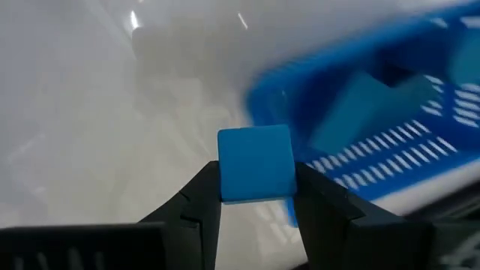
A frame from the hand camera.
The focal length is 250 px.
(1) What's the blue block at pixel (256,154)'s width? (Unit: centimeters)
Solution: Close to 2.8 centimeters.
